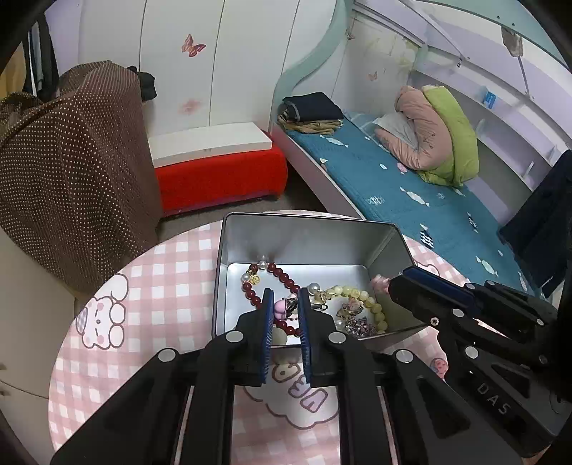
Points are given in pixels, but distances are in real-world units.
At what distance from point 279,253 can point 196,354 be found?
0.432ft

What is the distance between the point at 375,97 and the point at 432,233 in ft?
4.14

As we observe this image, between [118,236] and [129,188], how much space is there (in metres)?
0.16

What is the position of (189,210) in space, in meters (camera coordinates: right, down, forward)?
(-0.520, -0.155, 1.095)

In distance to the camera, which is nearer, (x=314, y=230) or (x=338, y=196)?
(x=314, y=230)

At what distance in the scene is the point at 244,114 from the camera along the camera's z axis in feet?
3.86

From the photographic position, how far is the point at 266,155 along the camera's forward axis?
1.07 meters

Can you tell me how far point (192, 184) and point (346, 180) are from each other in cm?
71.5

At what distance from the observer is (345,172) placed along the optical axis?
0.92 meters

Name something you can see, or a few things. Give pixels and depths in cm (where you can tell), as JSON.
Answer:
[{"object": "open tin box", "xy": [307, 243], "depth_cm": 19.0}, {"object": "dark red bead bracelet", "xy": [282, 275]}, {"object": "pale yellow bead bracelet", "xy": [361, 295]}]

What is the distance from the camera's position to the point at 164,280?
182 millimetres

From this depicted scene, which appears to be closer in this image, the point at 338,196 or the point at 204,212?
the point at 338,196

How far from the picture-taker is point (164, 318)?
6.29 inches

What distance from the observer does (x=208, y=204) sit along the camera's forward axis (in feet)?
3.73

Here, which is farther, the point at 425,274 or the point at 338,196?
the point at 338,196

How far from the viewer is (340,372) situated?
66 mm

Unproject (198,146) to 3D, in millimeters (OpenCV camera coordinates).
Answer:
(-430, -457, 955)

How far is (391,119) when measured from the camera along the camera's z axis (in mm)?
1145
